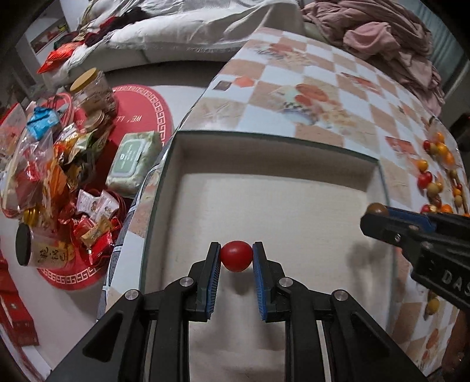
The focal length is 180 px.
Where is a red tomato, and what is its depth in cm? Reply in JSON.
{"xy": [236, 256], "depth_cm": 11.0}
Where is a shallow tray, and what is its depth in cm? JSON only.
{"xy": [276, 140], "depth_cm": 15.1}
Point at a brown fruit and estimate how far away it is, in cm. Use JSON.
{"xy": [377, 208], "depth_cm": 10.9}
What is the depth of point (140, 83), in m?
1.02
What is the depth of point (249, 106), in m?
0.21
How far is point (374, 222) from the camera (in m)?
0.10
